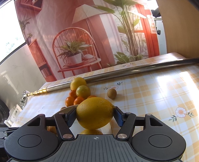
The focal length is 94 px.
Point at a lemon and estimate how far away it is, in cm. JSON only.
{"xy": [95, 114], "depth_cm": 11.4}
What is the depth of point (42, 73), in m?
0.968
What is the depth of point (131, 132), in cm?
6.1
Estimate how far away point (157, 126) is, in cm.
6.2
